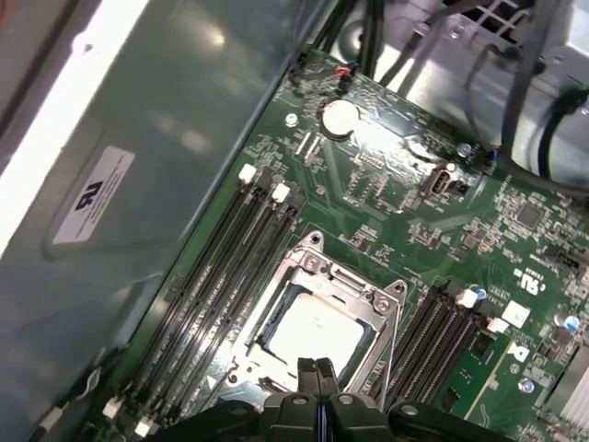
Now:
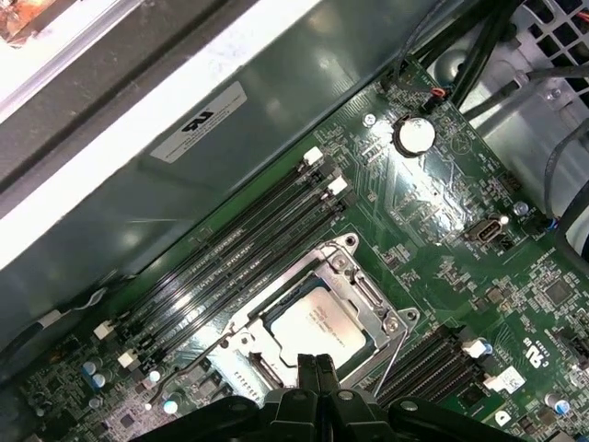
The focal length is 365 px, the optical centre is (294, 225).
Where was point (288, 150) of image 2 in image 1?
[227, 174]
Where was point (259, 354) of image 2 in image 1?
[267, 377]
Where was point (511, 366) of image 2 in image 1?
[511, 301]
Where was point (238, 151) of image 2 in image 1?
[166, 198]
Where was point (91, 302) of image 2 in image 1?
[90, 386]
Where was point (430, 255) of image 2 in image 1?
[395, 225]
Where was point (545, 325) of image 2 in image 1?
[528, 251]
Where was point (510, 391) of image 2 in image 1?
[519, 326]
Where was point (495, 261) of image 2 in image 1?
[459, 208]
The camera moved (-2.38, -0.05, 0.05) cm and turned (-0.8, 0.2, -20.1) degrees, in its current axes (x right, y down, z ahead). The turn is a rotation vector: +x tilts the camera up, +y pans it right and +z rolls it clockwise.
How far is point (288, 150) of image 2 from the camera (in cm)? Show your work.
Match in image 1: (227, 174)
Lens distortion: small
Without the rotation = (227, 174) rotated by (0.8, -0.2, 20.1) degrees = (248, 149)
Disparity in x = 248 - 288 = -40 px
Pixels from centre = 248 - 294 = -46 px
Depth = (focal length · move right - pixels from centre · move ahead) / disparity = (365 · (-2.38) - (-46) · 0.05) / (-40) = (-868.7 - (-2.3)) / (-40) = -866.4 / (-40) = 21.7 cm
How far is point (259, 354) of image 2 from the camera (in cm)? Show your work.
Match in image 1: (267, 377)
Lens distortion: small
Without the rotation = (267, 377) rotated by (0.8, -0.2, 20.1) degrees = (216, 353)
Disparity in x = 216 - 259 = -43 px
Pixels from centre = 216 - 294 = -78 px
Depth = (focal length · move right - pixels from centre · move ahead) / disparity = (365 · (-2.38) - (-78) · 0.05) / (-43) = (-868.7 - (-3.9)) / (-43) = -864.8 / (-43) = 20.1 cm
